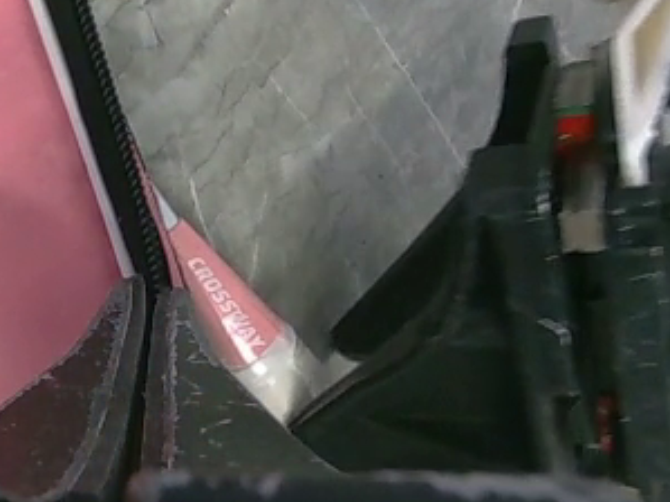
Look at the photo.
How far does the point at column 554, row 429 lie from the point of view of this shot? Answer: about 0.206 m
Which is the more distant of the point at column 274, row 162 and the point at column 7, row 93? Answer: the point at column 274, row 162
distance from the point at column 7, row 93 to the point at column 469, row 196? Answer: about 0.090 m
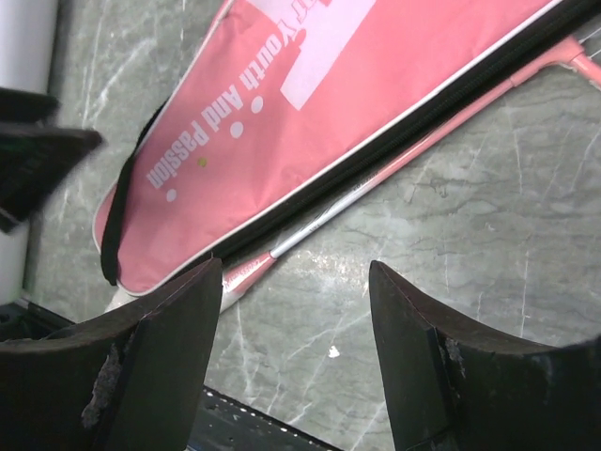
How far does the point at column 405, row 265 lie from the point of view of this shot? Answer: about 0.238 m
Which is the more distant of the point at column 186, row 30 and the point at column 97, row 382? Answer: the point at column 186, row 30
distance from the point at column 405, row 265 to the point at column 455, row 172? Answer: about 0.066 m
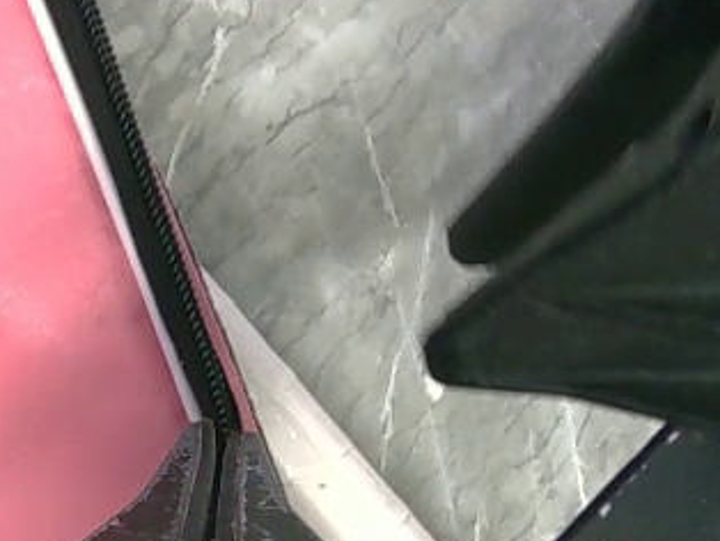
How far does the point at column 624, row 535 lie from the point of view of this shot? Answer: about 0.312 m
Which is the more distant of the point at column 617, row 361 and the point at column 74, row 480? Answer: the point at column 617, row 361
distance from the point at column 617, row 361 to the point at column 558, row 342? Answer: about 0.012 m
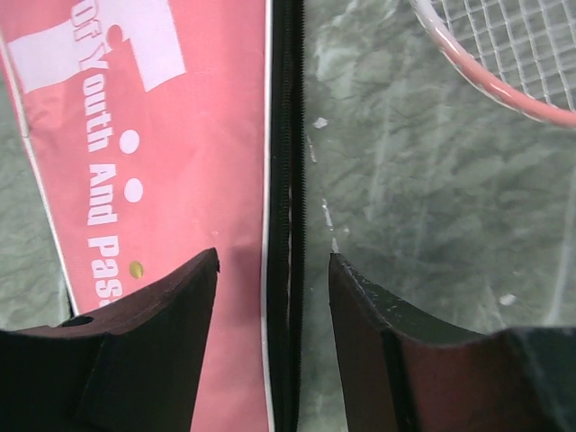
How far does the point at column 220, row 253 lie from the point of view of this shot? Answer: about 0.165 m
Which is the more distant of the point at column 240, row 243 and the point at column 360, row 254? Answer: the point at column 360, row 254
distance from the point at column 210, row 61 to the point at column 220, row 253? Answer: about 0.088 m
